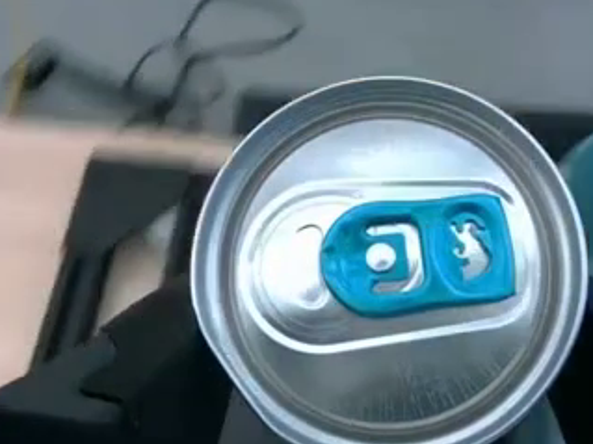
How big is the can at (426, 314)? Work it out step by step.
Physical size ≈ 5.2 cm
Endpoints: (267, 119), (515, 422)
Apparent size = √((515 - 267)² + (422 - 119)²) = 392 px
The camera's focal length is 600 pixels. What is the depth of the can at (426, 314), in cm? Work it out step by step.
Depth = focal length · physical size / apparent size = 600 · 5.2 / 392 = 8.0 cm
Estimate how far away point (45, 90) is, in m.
1.443
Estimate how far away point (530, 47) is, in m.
1.503
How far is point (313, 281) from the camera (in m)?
0.082
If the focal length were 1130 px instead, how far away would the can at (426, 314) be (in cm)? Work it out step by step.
Depth = focal length · physical size / apparent size = 1130 · 5.2 / 392 = 15.0 cm
